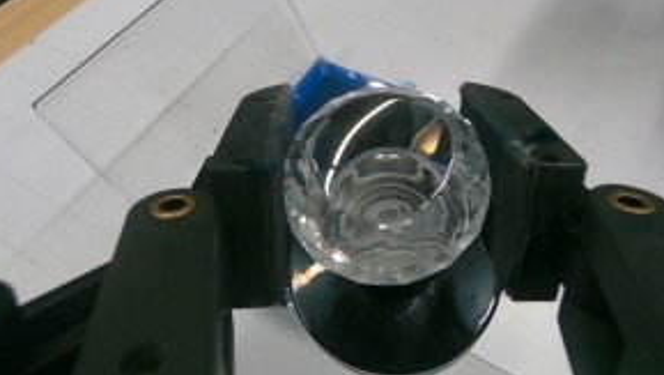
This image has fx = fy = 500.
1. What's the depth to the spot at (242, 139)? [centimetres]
That's 8.9 centimetres.
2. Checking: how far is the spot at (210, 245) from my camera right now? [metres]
I'd say 0.070 metres.
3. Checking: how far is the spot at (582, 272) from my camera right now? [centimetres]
7.8 centimetres.
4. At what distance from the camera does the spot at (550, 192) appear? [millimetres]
Depth: 80 millimetres.
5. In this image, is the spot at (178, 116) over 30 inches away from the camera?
No.
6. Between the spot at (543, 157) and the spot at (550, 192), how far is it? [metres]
Roughly 0.006 metres in a straight line.
